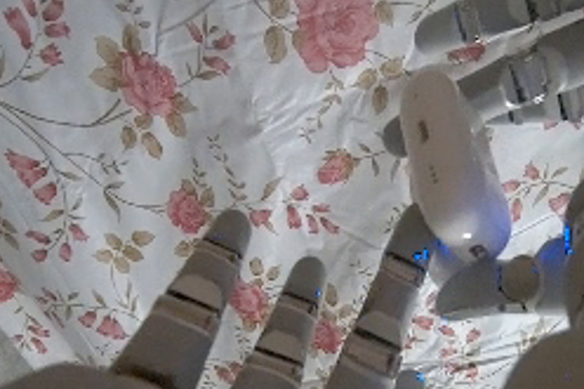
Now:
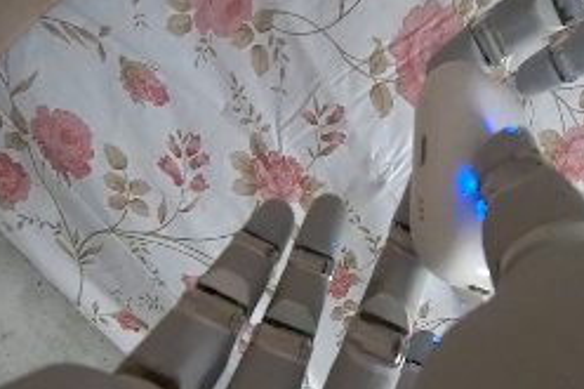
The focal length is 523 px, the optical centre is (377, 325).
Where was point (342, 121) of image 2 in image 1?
[229, 50]
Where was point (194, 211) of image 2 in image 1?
[39, 83]
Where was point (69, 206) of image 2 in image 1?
out of view
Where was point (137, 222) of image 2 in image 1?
out of view
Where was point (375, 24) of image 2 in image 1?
out of view
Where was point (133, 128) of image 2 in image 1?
out of view
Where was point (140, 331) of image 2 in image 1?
out of view
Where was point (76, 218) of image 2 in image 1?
out of view
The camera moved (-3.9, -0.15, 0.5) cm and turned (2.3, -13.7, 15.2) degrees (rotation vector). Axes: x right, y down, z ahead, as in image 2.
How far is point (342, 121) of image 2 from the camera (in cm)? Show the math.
Same point in image 1: (229, 50)
Lens distortion: small, but non-square pixels can throw off triangulation
Estimated depth ≈ 52.6 cm
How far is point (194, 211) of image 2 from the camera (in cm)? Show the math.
Same point in image 1: (39, 83)
Lens distortion: small, but non-square pixels can throw off triangulation
Estimated depth ≈ 57.6 cm
